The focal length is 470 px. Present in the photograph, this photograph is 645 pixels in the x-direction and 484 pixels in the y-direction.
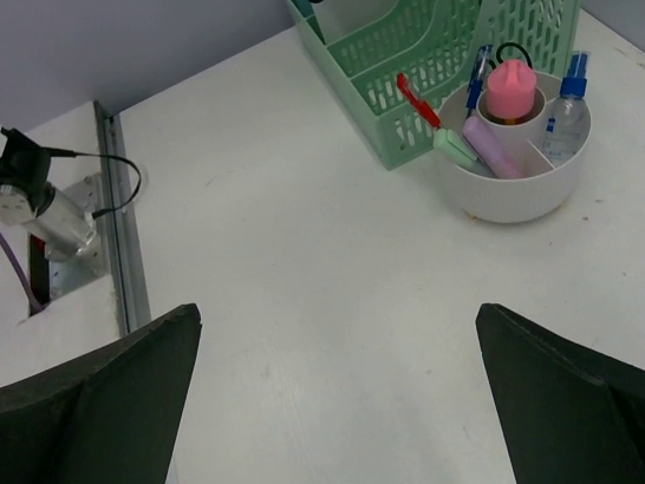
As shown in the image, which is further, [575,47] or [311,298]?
[575,47]

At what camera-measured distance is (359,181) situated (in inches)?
23.06

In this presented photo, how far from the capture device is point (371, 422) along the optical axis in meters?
0.432

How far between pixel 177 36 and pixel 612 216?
0.721 metres

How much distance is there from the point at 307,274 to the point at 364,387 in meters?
0.147

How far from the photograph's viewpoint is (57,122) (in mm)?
834

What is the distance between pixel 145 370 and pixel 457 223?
1.474ft

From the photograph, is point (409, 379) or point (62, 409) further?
point (409, 379)

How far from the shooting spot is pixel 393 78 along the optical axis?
0.582 m

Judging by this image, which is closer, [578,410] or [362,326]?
[578,410]

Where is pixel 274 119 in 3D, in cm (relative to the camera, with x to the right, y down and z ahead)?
(-7.1, -18.1, 69.4)

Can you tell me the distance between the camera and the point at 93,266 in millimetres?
629

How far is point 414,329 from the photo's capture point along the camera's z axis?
466 millimetres

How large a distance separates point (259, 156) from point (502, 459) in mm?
478

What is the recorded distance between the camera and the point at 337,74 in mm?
596

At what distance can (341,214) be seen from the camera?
0.567 metres

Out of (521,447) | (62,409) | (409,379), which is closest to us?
(62,409)

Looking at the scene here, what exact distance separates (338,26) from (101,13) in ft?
1.281

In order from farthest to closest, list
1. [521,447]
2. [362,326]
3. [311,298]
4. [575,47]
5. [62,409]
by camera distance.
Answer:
[575,47], [311,298], [362,326], [521,447], [62,409]

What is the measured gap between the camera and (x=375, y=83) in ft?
1.885

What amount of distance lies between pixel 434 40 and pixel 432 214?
216 millimetres

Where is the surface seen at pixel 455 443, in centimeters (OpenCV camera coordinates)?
(11.7, 17.7, 40.2)

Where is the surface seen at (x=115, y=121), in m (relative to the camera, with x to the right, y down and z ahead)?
(-0.356, -0.208, 0.811)
